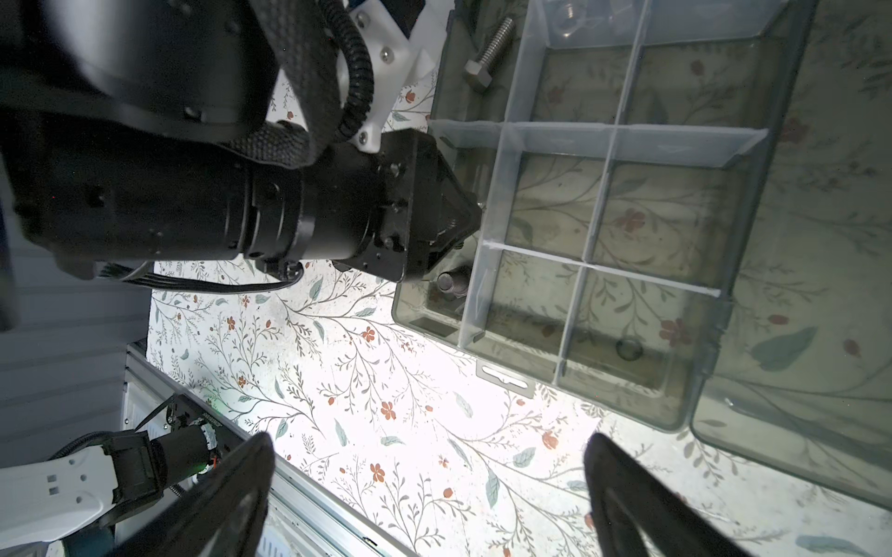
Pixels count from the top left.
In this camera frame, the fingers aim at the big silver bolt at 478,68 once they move up.
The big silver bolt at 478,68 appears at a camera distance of 0.245 metres.
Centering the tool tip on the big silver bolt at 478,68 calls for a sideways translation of 0.041 metres right.
